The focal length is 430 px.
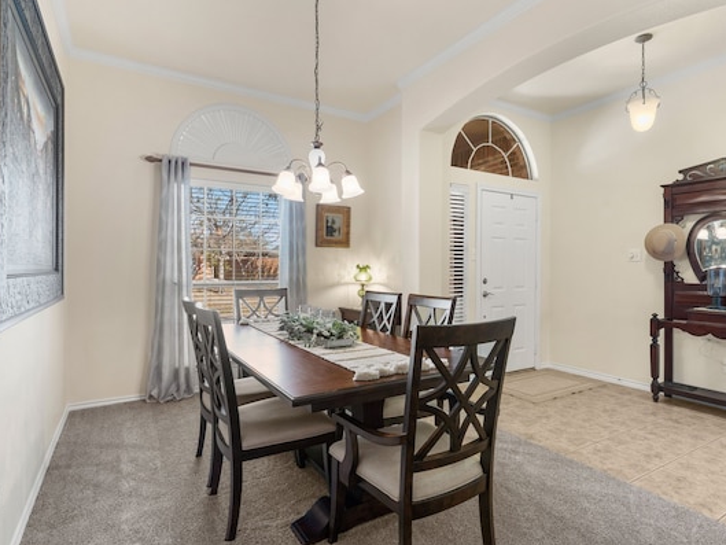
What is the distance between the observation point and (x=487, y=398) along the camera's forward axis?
5.31ft

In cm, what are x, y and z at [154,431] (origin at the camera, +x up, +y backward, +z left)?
(-114, -314, 149)

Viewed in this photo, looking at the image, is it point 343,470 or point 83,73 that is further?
point 83,73

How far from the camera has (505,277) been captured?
4744 mm

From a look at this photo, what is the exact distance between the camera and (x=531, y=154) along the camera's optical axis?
4.88 metres

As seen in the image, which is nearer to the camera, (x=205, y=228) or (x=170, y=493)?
(x=170, y=493)

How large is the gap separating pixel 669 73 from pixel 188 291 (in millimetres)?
4813

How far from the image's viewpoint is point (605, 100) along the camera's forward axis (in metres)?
4.39

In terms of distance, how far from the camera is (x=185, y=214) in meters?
3.89

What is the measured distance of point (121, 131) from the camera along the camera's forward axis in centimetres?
374

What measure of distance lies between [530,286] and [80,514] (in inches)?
176

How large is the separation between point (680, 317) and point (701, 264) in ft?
1.67

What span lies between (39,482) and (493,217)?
4.27 metres

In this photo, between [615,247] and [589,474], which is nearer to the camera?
[589,474]

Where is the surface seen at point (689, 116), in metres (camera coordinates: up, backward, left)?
(1.41, -3.75, -2.95)

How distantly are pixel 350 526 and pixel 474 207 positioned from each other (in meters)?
3.41

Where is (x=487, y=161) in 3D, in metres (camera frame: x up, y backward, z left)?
(1.22, -4.66, -1.38)

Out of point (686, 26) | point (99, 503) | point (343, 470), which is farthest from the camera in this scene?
point (686, 26)

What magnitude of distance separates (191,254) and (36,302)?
1.89m

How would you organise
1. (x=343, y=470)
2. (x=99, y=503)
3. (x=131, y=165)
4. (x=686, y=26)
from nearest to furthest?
(x=343, y=470) → (x=99, y=503) → (x=686, y=26) → (x=131, y=165)

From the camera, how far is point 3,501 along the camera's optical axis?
1.74m

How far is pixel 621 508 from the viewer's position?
2111 mm

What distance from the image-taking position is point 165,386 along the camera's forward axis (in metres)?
3.79
